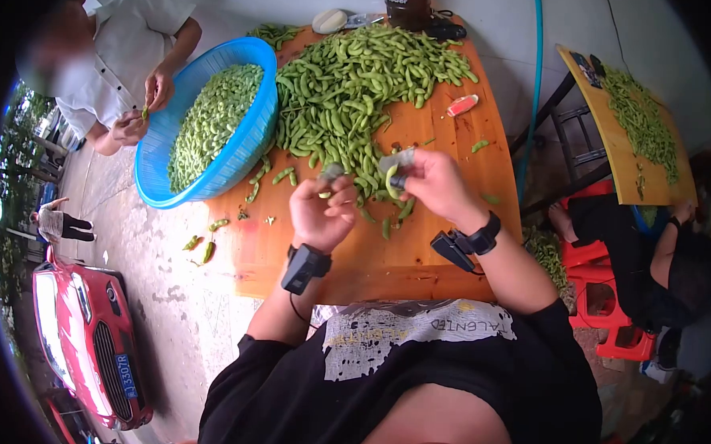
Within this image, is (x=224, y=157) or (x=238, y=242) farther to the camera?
(x=238, y=242)

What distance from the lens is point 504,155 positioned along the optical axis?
40.0 centimetres

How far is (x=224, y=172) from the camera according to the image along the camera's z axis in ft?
1.297

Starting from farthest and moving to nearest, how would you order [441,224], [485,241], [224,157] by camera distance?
[441,224] → [224,157] → [485,241]

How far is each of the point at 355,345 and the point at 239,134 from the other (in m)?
0.344

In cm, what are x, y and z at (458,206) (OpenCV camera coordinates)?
(12.7, -2.0, 28.5)

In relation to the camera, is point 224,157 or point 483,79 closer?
point 224,157

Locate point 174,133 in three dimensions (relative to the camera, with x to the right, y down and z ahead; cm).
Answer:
(-51.5, -25.1, 51.8)

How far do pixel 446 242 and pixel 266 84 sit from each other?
382 millimetres

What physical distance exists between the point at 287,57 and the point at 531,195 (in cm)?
137.9

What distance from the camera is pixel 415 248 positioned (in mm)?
405

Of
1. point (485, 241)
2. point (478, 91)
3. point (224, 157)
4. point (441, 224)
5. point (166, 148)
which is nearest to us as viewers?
point (485, 241)

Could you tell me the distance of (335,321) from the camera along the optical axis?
289 mm

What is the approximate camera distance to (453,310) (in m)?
0.264

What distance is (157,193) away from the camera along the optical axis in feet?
1.427

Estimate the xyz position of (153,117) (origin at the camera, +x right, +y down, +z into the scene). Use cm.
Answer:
(-55.7, -28.6, 44.8)

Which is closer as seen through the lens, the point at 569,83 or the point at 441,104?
the point at 441,104

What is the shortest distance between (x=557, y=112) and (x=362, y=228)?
36.30 inches

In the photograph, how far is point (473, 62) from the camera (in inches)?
18.06

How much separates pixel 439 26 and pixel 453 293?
0.675m

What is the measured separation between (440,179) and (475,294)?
0.736ft

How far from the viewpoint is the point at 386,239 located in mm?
417

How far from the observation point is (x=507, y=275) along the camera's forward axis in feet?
0.969
